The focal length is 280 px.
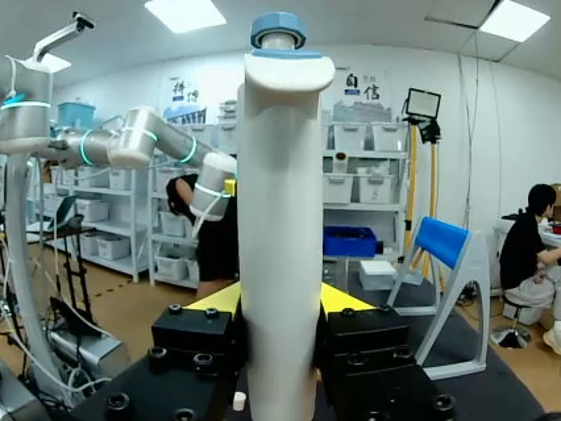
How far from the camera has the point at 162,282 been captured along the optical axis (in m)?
2.704

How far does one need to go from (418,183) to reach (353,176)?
2.947ft

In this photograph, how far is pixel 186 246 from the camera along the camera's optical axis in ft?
9.127

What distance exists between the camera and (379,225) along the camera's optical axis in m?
2.623

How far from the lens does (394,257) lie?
213.2cm

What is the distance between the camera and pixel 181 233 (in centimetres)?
254.7

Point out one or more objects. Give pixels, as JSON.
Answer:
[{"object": "pipette", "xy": [283, 207]}]

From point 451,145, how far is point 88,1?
12.427 feet

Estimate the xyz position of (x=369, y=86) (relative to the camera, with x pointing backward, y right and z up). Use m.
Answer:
(-2.531, 0.913, 1.255)

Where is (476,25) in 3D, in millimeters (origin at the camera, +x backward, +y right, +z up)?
(-1666, 1844, 1666)

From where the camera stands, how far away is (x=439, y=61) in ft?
7.673

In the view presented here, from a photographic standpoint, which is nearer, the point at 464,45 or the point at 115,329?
the point at 115,329

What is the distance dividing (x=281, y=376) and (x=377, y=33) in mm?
2952

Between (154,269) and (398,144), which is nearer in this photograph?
(398,144)

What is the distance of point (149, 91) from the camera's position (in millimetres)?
3042

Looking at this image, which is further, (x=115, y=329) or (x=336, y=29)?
(x=336, y=29)

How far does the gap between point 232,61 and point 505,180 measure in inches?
132.98

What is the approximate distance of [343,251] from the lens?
212.9 centimetres
